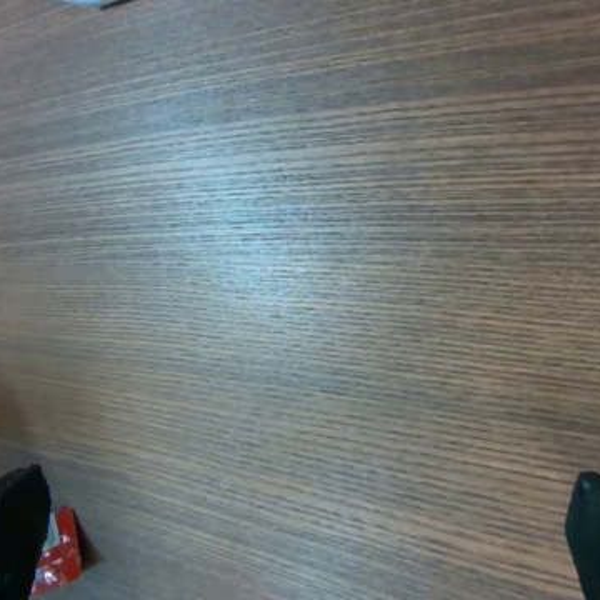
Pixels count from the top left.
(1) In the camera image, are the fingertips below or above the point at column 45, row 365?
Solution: The fingertips appear below the point at column 45, row 365 in the camera image.
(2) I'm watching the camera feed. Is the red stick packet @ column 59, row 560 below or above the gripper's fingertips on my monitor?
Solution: The red stick packet @ column 59, row 560 appears below the gripper's fingertips in the photo.
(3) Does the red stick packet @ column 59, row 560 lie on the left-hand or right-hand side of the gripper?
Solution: Confirmed: left.
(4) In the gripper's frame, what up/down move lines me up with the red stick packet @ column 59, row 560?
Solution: You'd move 15.0 cm down.
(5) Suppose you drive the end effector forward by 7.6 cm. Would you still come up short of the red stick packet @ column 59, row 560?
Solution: Yes.
